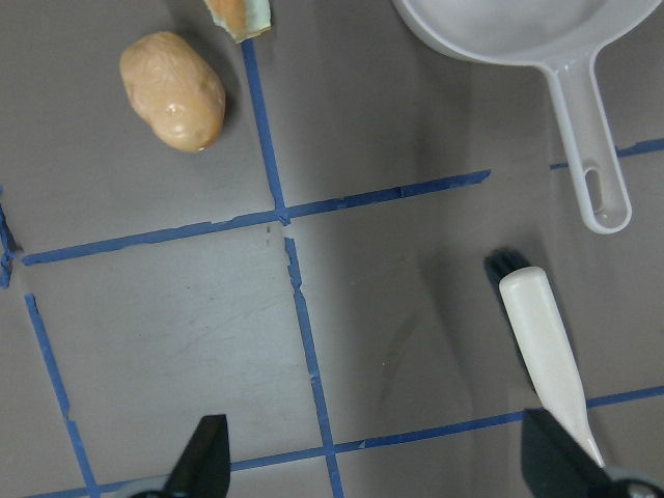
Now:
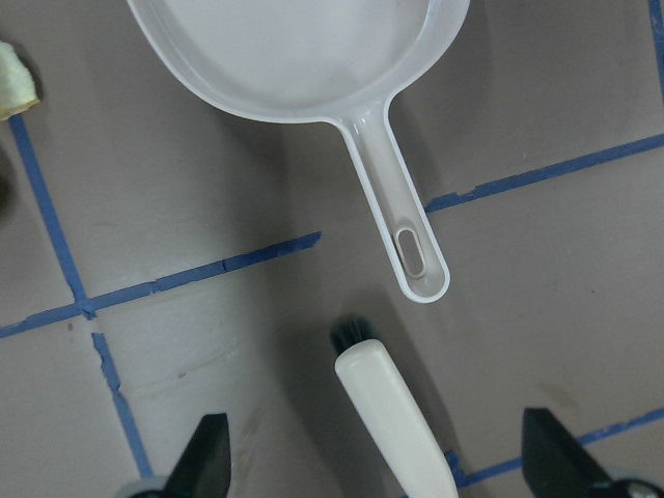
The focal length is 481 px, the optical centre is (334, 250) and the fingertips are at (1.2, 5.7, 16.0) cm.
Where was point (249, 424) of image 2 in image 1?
[402, 331]
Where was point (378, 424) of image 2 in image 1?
[527, 340]
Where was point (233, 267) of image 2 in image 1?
[410, 193]
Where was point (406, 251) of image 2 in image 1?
[590, 188]
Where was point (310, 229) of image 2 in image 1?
[482, 167]
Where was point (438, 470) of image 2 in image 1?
[573, 387]
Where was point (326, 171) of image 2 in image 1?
[504, 115]
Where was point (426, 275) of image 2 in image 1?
[605, 211]
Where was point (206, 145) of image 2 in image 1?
[404, 82]
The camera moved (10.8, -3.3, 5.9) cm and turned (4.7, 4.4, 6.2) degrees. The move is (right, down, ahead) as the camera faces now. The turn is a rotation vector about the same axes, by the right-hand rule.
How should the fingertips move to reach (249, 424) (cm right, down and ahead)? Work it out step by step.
In image 1: (402, 331)
Lens distortion: small
Corrected for the turn = (402, 331) rotated by (-4.7, -4.4, -6.2) degrees = (376, 365)
Parallax in x = 376 − 249 = 127 px
Pixels from centre = 376 − 334 = 42 px
Depth = (focal length × move right − pixels from centre × move ahead) ÷ parallax = (481 × 10.8 − 42 × 5.9) ÷ 127 = (5194.8 − 247.8) ÷ 127 = 4947 ÷ 127 = 39.0 cm
Right of the camera = (x − centre x) × depth ÷ focal length = (249 − 334) × 39.0 ÷ 481 = -6.9 cm
Down from the camera = (y − centre y) × depth ÷ focal length = (424 − 250) × 39.0 ÷ 481 = 14.1 cm
Offset = (right, down, depth) − fingertips = (-6.9, 14.1, 39.0) − (1.2, 5.7, 16.0) = (-8.1, 8.4, 23.0) cm
Between the fingers? no
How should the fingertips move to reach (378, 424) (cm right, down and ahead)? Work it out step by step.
In image 1: (527, 340)
Lens distortion: small
Corrected for the turn = (527, 340) rotated by (-4.7, -4.4, -6.2) degrees = (499, 359)
Parallax in x = 499 − 378 = 121 px
Pixels from centre = 499 − 334 = 165 px
Depth = (focal length × move right − pixels from centre × move ahead) ÷ parallax = (481 × 10.8 − 165 × 5.9) ÷ 121 = (5194.8 − 973.5) ÷ 121 = 4221.3 ÷ 121 = 34.9 cm
Right of the camera = (x − centre x) × depth ÷ focal length = (378 − 334) × 34.9 ÷ 481 = 3.2 cm
Down from the camera = (y − centre y) × depth ÷ focal length = (424 − 250) × 34.9 ÷ 481 = 12.6 cm
Offset = (right, down, depth) − fingertips = (3.2, 12.6, 34.9) − (1.2, 5.7, 16.0) = (2.0, 6.9, 18.9) cm
Between the fingers? no
